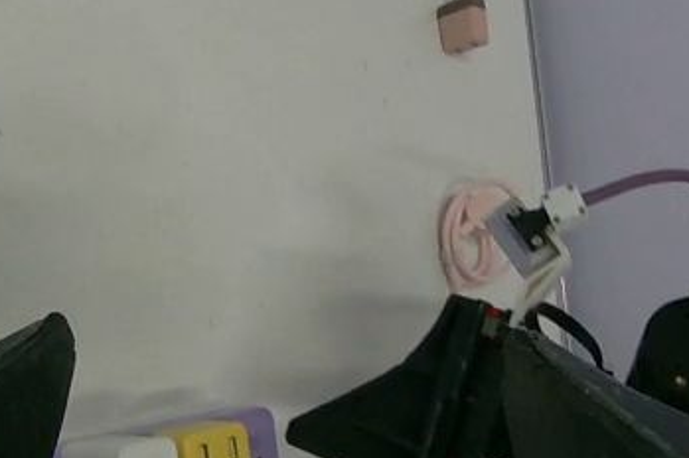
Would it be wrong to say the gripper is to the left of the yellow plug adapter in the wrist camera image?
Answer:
yes
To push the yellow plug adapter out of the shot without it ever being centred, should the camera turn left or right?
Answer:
right
